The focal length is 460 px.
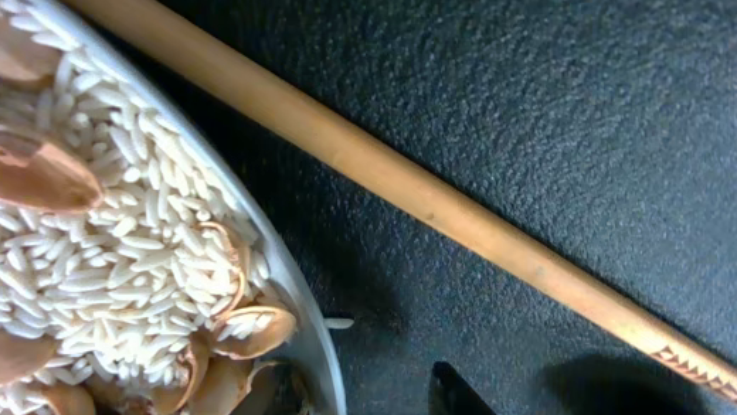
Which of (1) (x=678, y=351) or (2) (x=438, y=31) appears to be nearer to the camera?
(2) (x=438, y=31)

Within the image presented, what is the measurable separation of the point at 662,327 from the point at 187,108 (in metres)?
0.10

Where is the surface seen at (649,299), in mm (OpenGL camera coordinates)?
(60, -20, -97)

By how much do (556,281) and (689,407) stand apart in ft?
0.20

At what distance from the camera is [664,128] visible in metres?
0.08

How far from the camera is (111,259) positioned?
0.07 metres

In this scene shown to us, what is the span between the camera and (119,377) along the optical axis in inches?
3.26

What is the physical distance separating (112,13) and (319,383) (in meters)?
0.07

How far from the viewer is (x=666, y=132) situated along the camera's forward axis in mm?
78

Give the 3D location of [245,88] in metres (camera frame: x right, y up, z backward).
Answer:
(-0.019, 0.018, -0.070)

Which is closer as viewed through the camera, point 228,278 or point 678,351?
point 228,278

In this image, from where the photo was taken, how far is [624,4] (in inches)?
2.68

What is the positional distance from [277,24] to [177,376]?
0.06m

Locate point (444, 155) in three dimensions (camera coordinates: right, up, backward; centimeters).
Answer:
(1.3, 0.9, -7.9)

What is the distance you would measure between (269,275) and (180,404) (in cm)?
3.2

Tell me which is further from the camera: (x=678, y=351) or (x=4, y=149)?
(x=678, y=351)

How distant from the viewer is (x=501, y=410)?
113 mm

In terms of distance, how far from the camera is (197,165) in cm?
7.0

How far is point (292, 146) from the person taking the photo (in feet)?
0.25

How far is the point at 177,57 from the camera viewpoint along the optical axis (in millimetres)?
67
